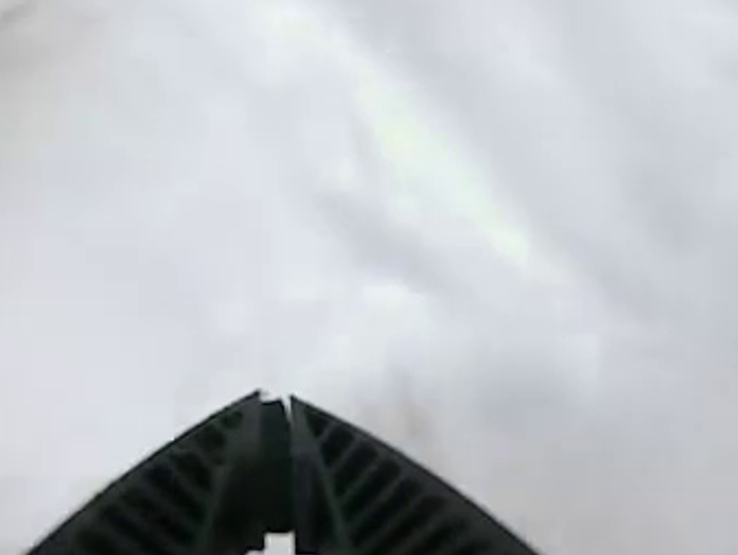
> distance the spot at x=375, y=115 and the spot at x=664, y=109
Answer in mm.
53 mm
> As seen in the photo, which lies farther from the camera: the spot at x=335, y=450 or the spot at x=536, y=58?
It would be the spot at x=536, y=58.
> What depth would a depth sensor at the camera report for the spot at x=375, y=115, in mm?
170 mm from the camera.
